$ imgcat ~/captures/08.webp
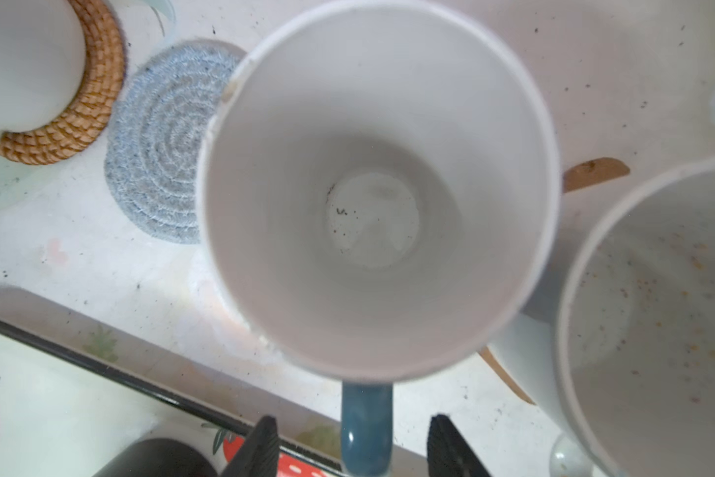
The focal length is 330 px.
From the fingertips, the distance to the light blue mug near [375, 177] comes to 0.118 m.
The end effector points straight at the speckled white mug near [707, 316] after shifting 0.138 m to the right and 0.008 m up.
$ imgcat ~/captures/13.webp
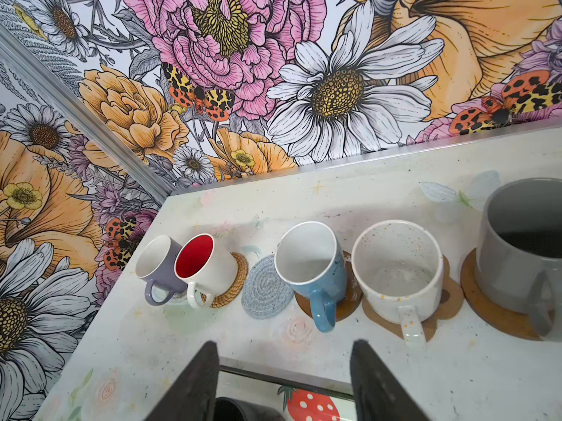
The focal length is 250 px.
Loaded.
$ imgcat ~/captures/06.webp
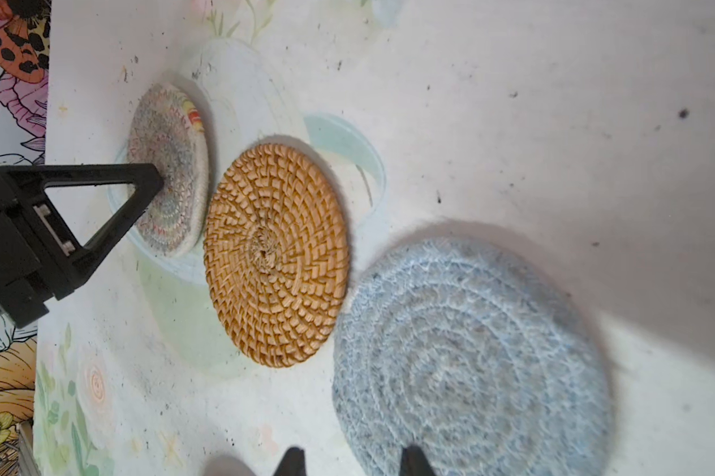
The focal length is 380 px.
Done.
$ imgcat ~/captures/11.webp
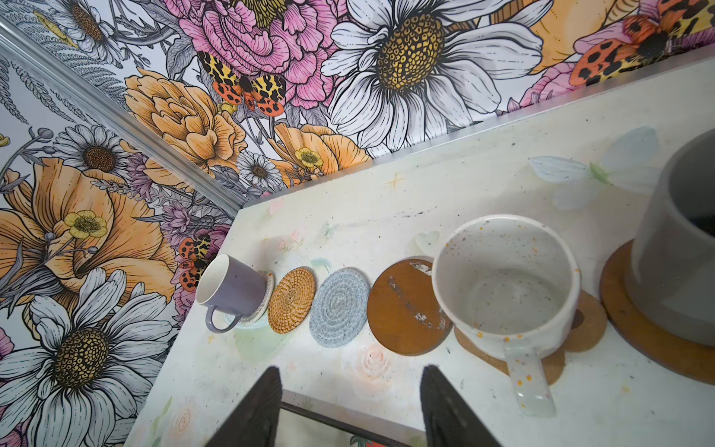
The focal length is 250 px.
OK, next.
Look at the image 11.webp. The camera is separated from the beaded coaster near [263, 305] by 0.456 m.
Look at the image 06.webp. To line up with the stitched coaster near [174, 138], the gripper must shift left.
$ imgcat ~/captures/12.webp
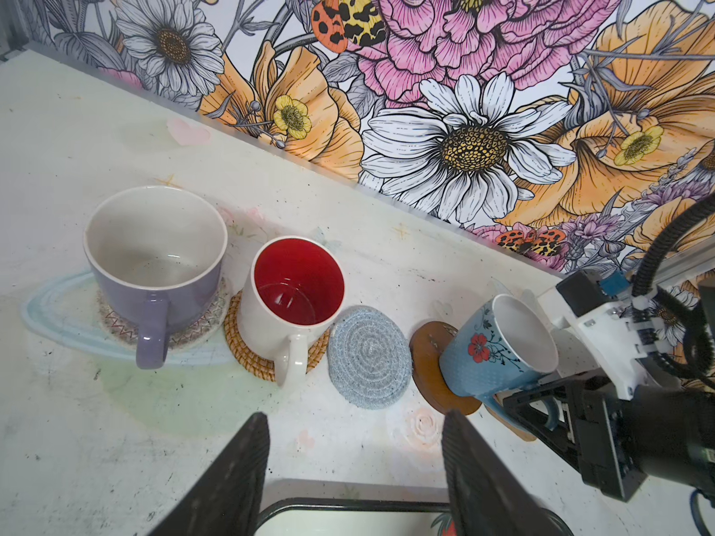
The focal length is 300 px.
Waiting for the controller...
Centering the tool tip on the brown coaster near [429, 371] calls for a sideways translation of 0.088 m to the right.
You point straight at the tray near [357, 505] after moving 0.002 m to the right and 0.191 m down.
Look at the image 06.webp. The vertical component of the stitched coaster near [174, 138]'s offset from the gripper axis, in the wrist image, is 0.039 m up.
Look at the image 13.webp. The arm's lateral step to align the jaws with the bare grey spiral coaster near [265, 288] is 0.029 m to the left.
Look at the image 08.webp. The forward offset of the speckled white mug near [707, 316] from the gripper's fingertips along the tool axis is 0.039 m.
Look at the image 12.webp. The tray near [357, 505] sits 0.246 m from the camera.
